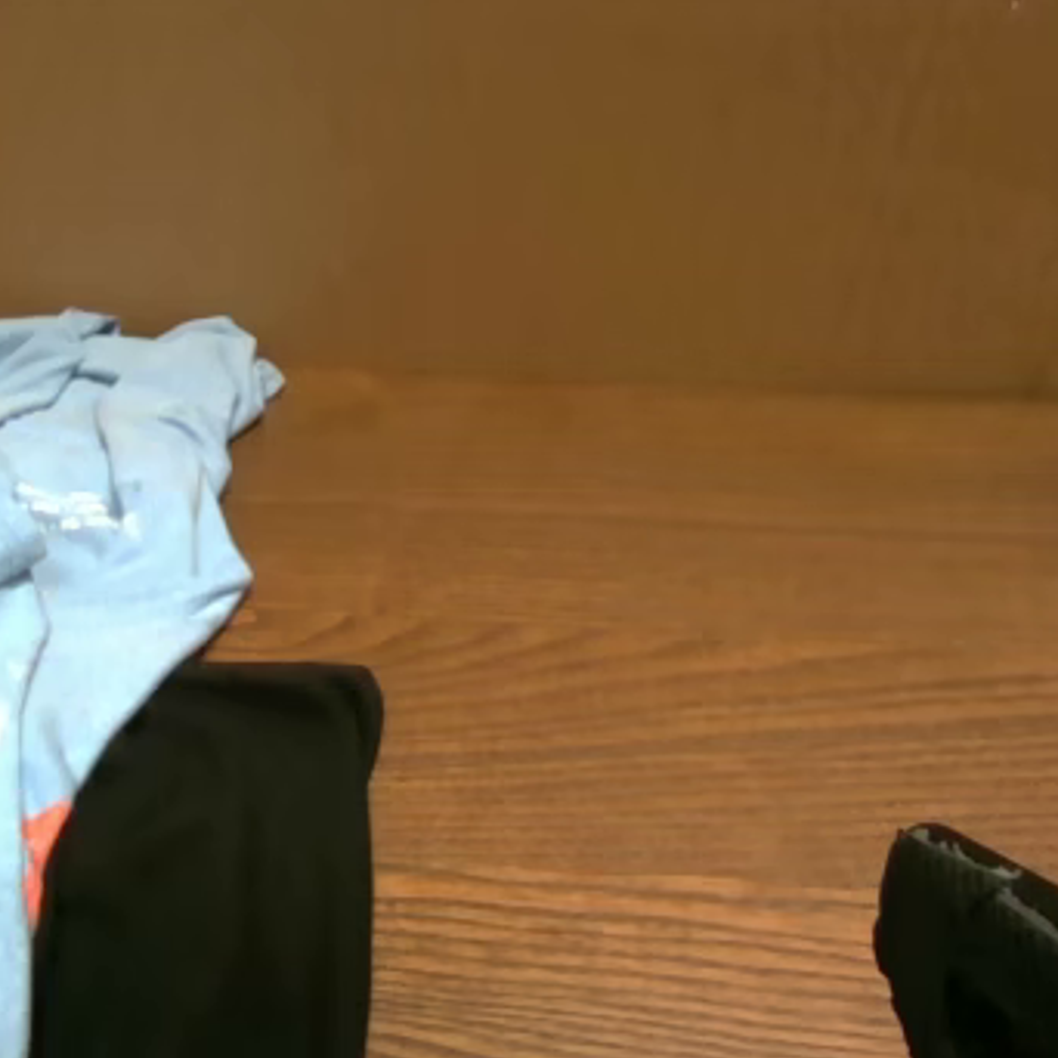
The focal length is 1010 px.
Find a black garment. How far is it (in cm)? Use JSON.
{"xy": [202, 938], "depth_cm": 25.7}
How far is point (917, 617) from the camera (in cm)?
41.2
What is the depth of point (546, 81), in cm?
51.9
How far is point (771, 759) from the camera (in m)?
0.34
